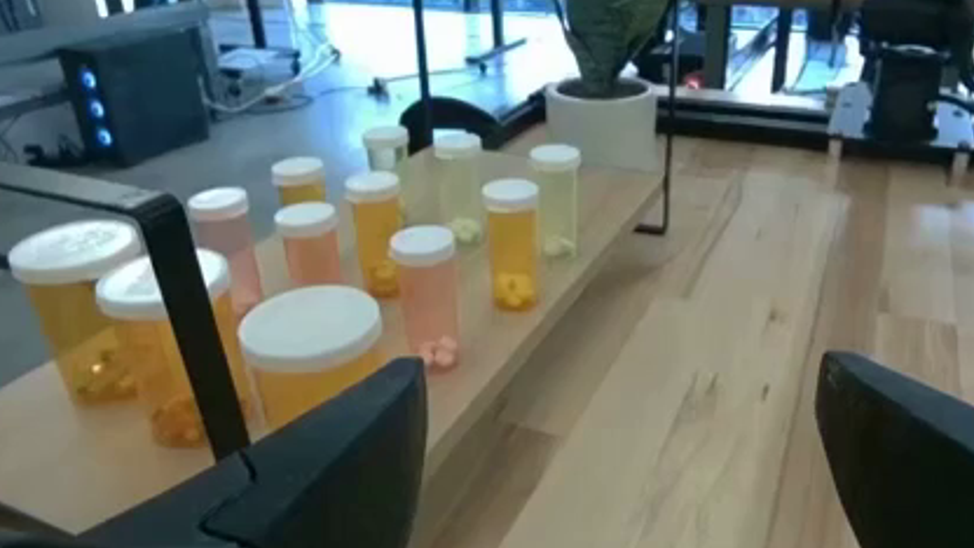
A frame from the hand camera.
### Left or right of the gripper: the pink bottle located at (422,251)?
left

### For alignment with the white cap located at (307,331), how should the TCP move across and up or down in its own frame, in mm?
91 millimeters left; 52 millimeters down

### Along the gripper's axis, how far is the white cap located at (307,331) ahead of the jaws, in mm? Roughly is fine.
~128 millimeters

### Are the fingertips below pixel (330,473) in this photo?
no

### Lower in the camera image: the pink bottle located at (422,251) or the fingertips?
the fingertips

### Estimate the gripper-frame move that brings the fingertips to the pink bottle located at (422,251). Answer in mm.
63 millimeters left; 46 millimeters down; 190 millimeters forward

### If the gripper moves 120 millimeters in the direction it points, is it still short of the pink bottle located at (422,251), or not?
yes

